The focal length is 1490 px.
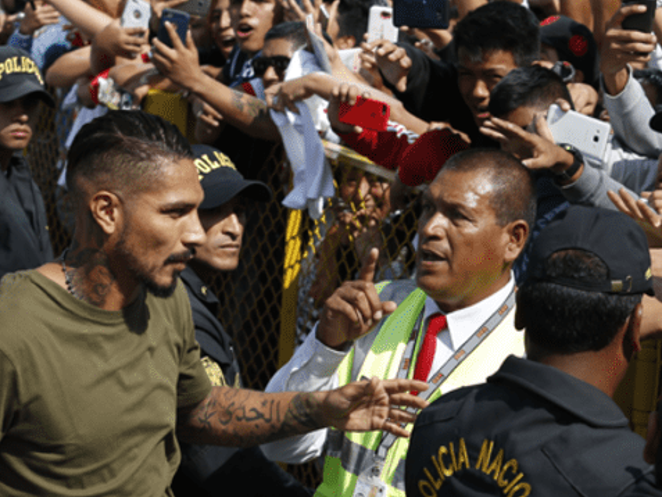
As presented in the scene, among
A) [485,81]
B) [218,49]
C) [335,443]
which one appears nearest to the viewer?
[335,443]

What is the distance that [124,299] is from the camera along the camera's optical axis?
12.6 feet

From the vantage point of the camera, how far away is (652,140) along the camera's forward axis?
5.88m

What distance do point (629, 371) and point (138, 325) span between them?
135cm

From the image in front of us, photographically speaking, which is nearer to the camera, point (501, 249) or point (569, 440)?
point (569, 440)

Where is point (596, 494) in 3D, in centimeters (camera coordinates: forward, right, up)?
(301, 54, -50)

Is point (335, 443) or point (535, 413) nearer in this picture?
point (535, 413)

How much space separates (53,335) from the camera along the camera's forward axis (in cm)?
367

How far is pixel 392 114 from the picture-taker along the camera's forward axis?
5.78m

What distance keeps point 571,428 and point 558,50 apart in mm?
3960

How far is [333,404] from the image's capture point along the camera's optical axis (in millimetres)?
3852

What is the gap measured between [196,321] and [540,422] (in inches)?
75.9

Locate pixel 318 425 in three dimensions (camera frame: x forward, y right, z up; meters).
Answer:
(3.98, -0.03, -0.47)

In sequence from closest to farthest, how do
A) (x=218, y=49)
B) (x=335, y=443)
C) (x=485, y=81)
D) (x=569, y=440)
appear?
(x=569, y=440) → (x=335, y=443) → (x=485, y=81) → (x=218, y=49)

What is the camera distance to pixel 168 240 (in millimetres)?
3831

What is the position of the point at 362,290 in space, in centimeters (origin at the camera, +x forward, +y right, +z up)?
(428, 9, -12)

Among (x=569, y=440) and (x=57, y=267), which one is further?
(x=57, y=267)

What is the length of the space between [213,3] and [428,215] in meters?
4.21

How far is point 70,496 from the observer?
367 centimetres

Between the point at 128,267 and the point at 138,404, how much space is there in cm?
35

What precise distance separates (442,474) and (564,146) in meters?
1.93

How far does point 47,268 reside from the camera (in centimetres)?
382

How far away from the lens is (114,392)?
374 centimetres
